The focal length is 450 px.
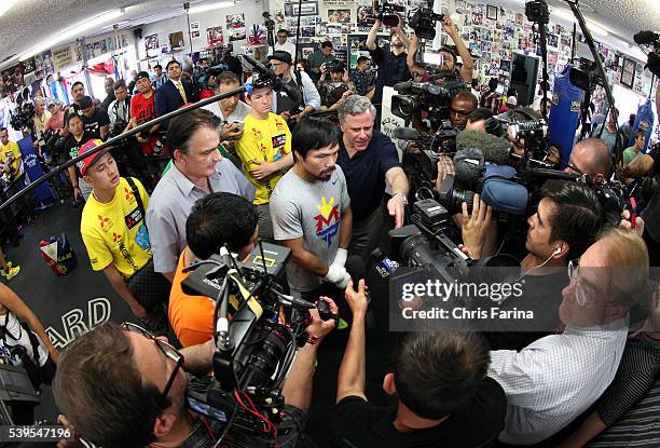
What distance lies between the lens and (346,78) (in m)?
5.93

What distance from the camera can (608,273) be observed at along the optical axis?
1.30 m

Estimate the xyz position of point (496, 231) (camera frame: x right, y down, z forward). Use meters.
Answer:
(0.77, 0.03, 2.08)

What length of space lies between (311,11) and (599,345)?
313 inches

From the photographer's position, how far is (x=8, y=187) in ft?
15.5

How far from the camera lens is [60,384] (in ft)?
3.31

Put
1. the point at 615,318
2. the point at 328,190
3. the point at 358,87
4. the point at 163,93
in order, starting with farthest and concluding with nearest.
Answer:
the point at 358,87 → the point at 163,93 → the point at 328,190 → the point at 615,318

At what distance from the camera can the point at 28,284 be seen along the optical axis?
12.3ft

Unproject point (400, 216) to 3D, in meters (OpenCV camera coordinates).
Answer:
(0.32, -0.03, 2.04)

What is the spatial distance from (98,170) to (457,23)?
217 inches

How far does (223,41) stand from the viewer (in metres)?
8.64

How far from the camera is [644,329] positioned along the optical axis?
142 centimetres

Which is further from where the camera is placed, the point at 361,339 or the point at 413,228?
the point at 413,228

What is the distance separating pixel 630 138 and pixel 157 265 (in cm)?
377

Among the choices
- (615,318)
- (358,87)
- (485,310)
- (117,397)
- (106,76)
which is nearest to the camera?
(117,397)

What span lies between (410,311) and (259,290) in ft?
1.99

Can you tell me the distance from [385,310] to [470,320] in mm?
1532

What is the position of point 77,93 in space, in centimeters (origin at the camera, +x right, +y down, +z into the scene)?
(-334, -173, 595)

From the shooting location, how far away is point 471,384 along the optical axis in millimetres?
1064

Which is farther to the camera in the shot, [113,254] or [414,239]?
[113,254]

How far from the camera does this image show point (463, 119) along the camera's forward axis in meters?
2.93

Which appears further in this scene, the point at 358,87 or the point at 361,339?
the point at 358,87

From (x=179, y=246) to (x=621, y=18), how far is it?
308cm
